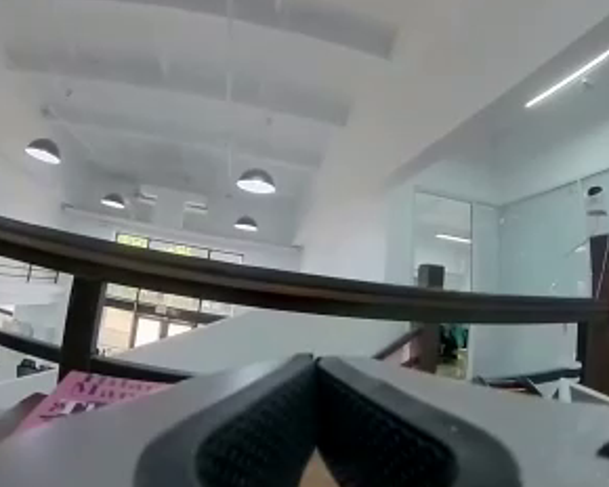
Tell me how far into the scene the railing at (274, 288) sits, measured from the camera. Reply in plain English.
Answer: I'd say 0.63 m.
What's the range from the camera to the spot at pixel (429, 248)? Reply in plain English.
Answer: I'd estimate 3.90 m.
At what distance from the camera does the spot at pixel (91, 122) appear? Reply in plain English.
Answer: The depth is 4.71 m.
Report the point-to-point distance between the railing at (274, 288) and the spot at pixel (414, 40). Reply in plain English.
Answer: Roughly 3.14 m in a straight line.
